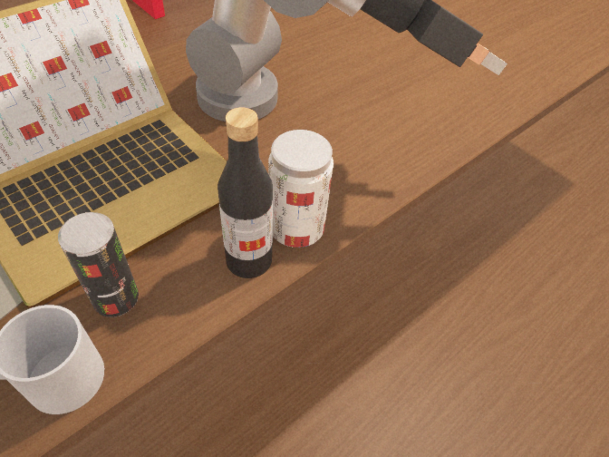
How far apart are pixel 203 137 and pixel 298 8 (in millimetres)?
325

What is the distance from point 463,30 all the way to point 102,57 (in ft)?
1.702

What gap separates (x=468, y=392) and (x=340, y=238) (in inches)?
35.88

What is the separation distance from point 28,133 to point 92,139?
0.279 feet

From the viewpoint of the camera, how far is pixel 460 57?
0.519m

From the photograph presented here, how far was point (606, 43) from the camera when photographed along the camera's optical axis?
3.464ft

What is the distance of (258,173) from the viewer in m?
0.516

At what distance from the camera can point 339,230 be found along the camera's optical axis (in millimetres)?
691

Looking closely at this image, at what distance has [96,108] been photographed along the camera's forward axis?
0.748m

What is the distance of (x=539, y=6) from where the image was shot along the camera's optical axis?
1.144 metres

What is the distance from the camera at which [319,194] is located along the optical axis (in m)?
0.593

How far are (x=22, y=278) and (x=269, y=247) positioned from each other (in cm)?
29.7

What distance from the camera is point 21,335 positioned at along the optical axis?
50.5 cm

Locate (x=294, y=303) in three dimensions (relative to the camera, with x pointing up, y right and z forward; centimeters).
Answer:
(-22.8, -2.9, 151.9)

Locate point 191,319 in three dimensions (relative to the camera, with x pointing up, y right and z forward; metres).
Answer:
(-0.108, -0.134, 0.593)

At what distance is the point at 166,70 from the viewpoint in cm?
90.5

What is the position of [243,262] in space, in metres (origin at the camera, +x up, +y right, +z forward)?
(-0.042, -0.074, 0.607)

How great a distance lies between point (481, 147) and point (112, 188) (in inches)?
22.75
